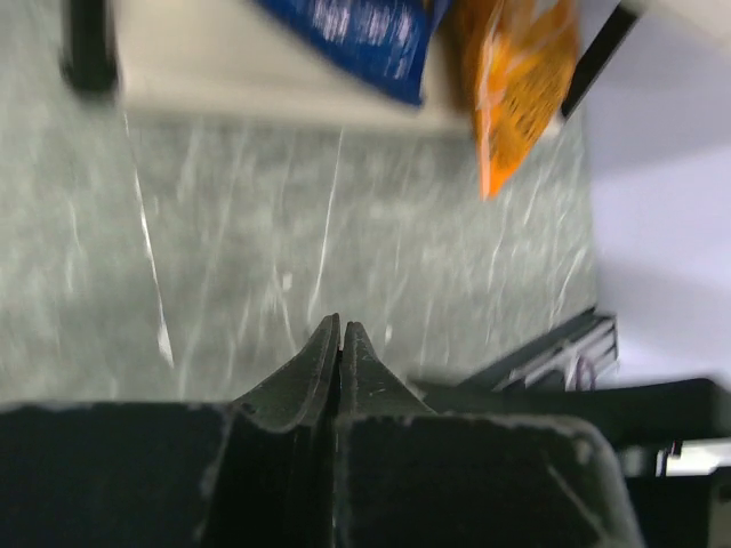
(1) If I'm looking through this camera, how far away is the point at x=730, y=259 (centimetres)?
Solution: Maybe 56.6 centimetres.
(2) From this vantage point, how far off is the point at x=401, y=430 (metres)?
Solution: The point at x=401, y=430 sits about 0.033 metres away.
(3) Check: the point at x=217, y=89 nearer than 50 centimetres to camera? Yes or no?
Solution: yes
